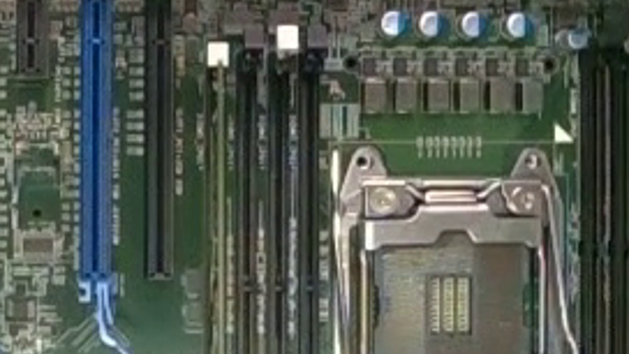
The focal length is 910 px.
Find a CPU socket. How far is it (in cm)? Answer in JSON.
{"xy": [452, 322], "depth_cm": 30.0}
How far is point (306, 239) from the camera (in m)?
0.297
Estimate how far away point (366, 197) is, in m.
0.298
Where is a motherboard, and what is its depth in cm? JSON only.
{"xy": [128, 156], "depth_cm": 30.1}
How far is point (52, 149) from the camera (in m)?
0.300
